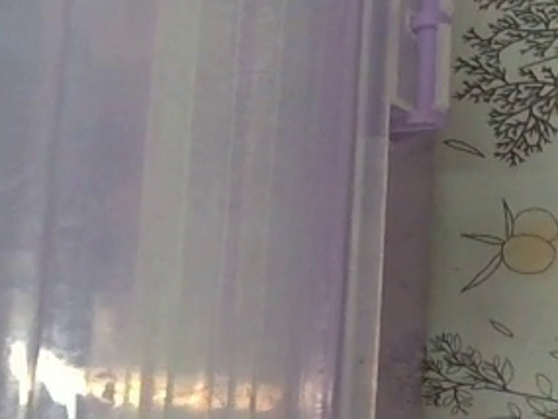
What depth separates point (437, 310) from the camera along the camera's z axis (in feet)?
0.611

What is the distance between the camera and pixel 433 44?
0.454ft

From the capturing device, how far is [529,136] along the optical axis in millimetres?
186

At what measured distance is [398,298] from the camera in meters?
0.189

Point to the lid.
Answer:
(85, 294)
